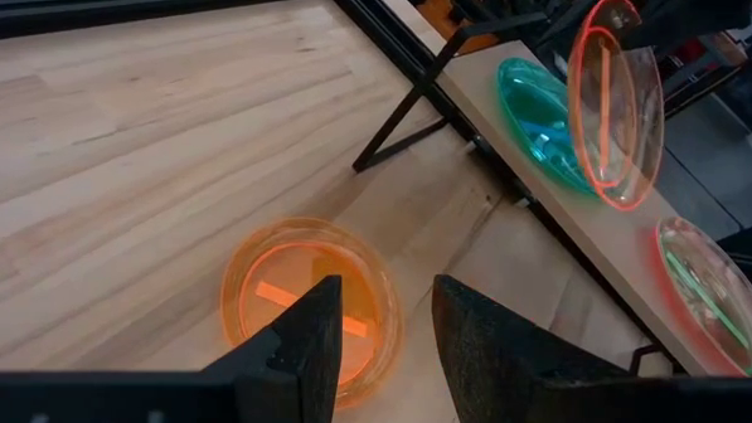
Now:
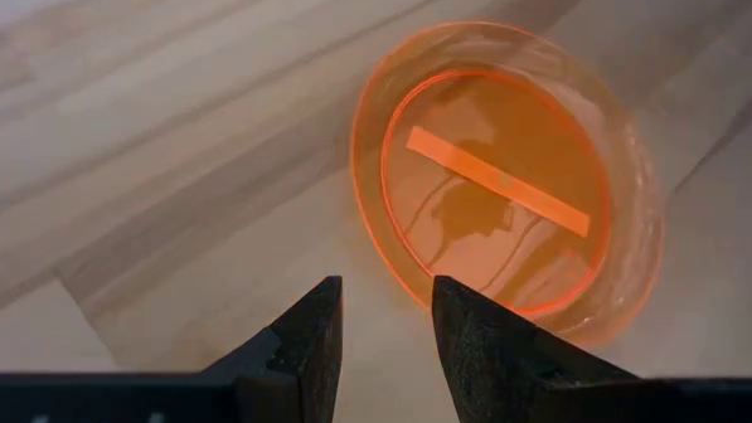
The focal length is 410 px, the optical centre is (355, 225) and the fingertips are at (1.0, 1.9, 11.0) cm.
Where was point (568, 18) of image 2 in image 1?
[349, 209]
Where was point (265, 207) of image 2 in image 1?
[167, 340]
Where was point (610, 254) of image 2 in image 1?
[377, 346]
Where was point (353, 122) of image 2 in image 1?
[222, 282]
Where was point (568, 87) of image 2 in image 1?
[349, 250]
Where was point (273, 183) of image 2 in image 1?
[172, 324]
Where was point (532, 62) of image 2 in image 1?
[328, 237]
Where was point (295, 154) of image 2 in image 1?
[186, 305]
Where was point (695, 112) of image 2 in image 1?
[428, 256]
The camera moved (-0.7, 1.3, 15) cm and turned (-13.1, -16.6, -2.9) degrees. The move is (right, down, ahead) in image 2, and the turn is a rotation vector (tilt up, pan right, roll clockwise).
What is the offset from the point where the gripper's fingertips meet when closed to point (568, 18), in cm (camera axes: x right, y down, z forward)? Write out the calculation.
Same point in image 1: (349, 209)
Lens distortion: small
Corrected for the turn = (349, 209) rotated by (13.1, 16.6, 2.9) degrees = (477, 112)
Disparity in y = 112 - 18 = 94 px
Pixels from centre = 112 - 225 = -113 px
Depth = (focal length * move down - pixels from centre * move ahead) / disparity = (410 * 1.3 - (-113) * 15) / 94 = (533 - (-1695)) / 94 = 2228 / 94 = 23.7 cm
Right of the camera: about 12.5 cm
Down from the camera: about -12.2 cm
Offset = (right, down, depth) - fingertips = (12.5, -12.2, 23.7) - (1.0, 1.9, 11.0) = (11.5, -14.1, 12.7) cm
Is that point where the fingertips would close? no
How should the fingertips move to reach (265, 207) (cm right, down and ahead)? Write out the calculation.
Same point in image 1: (167, 340)
Lens distortion: small
Corrected for the turn = (167, 340) rotated by (13.1, 16.6, 2.9) degrees = (299, 232)
Disparity in x = 299 - 265 = 34 px
Pixels from centre = 299 - 355 = -56 px
Depth = (focal length * move right - pixels from centre * move ahead) / disparity = (410 * (-0.7) - (-56) * 15) / 34 = (-287 - (-840)) / 34 = 553 / 34 = 16.3 cm
Right of the camera = (x - centre x) * depth / focal length = (265 - 355) * 16.3 / 410 = -3.6 cm
Down from the camera = (y - centre y) * depth / focal length = (207 - 225) * 16.3 / 410 = -0.7 cm
Offset = (right, down, depth) - fingertips = (-3.6, -0.7, 16.3) - (1.0, 1.9, 11.0) = (-4.6, -2.6, 5.3) cm
Is that point where the fingertips would close? no
